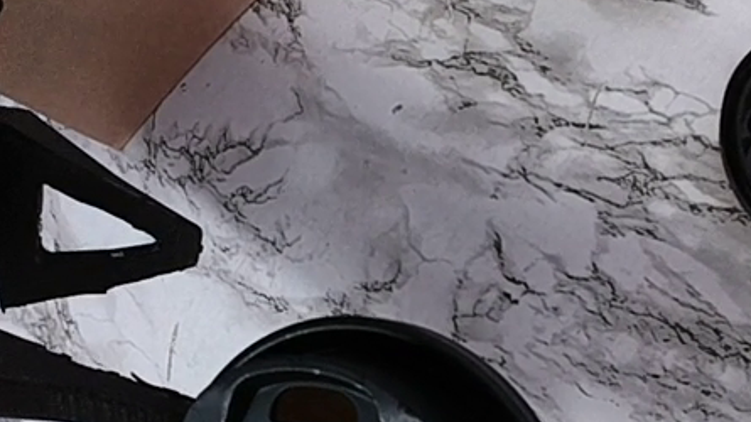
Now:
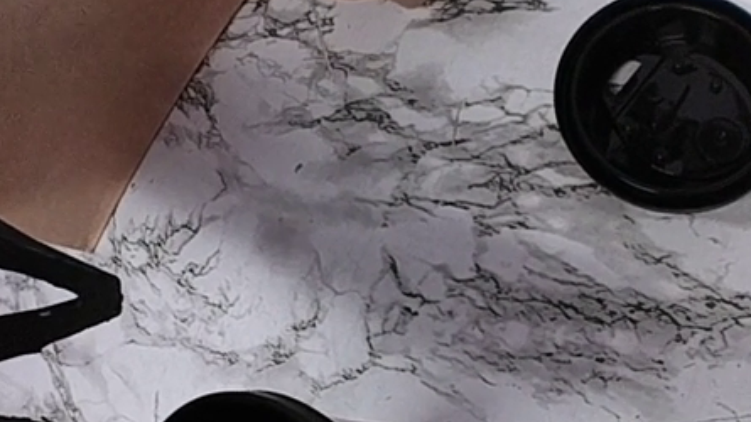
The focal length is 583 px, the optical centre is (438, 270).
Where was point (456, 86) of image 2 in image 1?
[597, 66]
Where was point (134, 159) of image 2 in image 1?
[190, 57]
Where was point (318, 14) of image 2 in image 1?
out of view
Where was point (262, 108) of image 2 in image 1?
[360, 33]
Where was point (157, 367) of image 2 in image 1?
[182, 295]
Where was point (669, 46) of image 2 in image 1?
out of view
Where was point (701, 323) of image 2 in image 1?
out of view
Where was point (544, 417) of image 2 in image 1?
out of view
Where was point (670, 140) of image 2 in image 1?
out of view
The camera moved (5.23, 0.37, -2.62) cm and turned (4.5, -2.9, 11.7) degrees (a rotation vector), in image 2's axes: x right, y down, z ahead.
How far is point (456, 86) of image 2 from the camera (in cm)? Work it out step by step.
Same point in image 1: (597, 66)
Lens distortion: too large to triangulate
Estimated depth ≈ 25.5 cm
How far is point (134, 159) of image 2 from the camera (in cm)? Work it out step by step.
Same point in image 1: (190, 57)
Lens distortion: too large to triangulate
Estimated depth ≈ 34.1 cm
